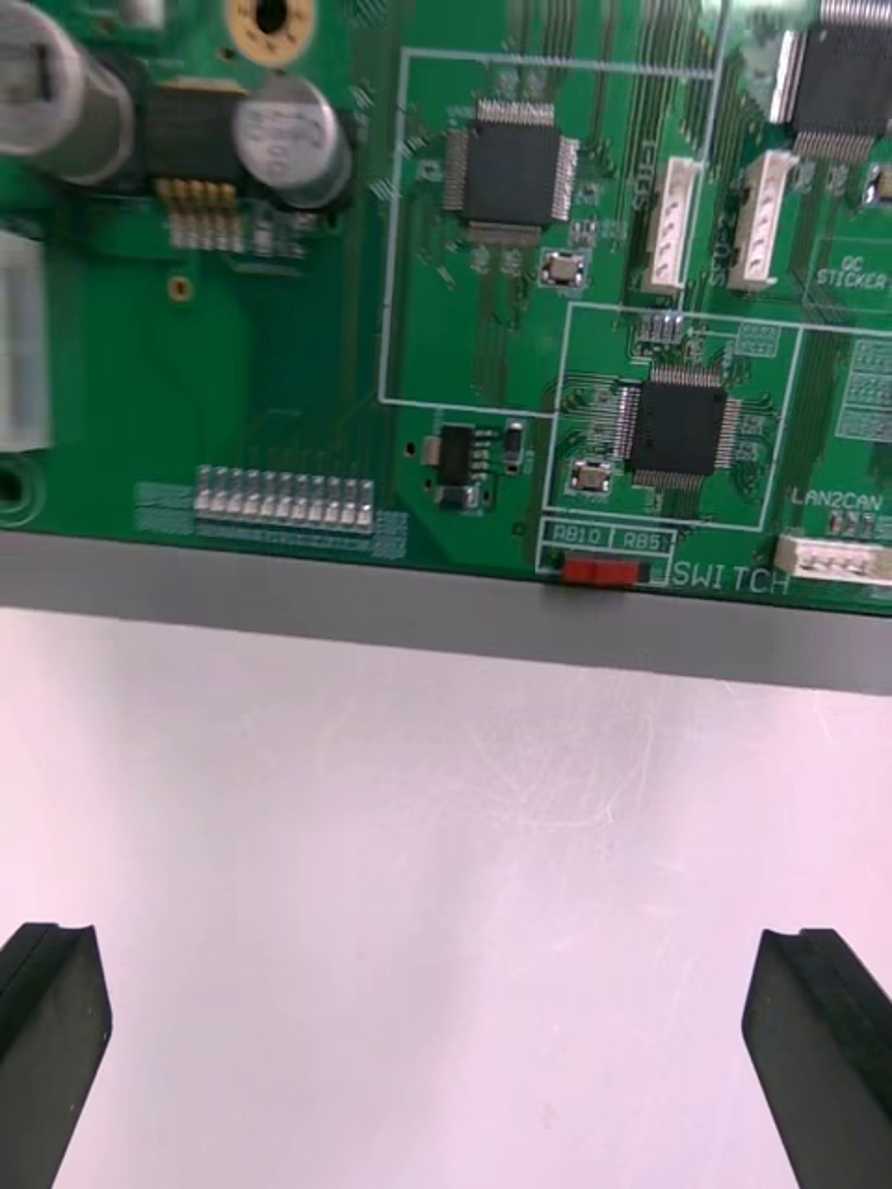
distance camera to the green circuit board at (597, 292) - 8.2 centimeters.
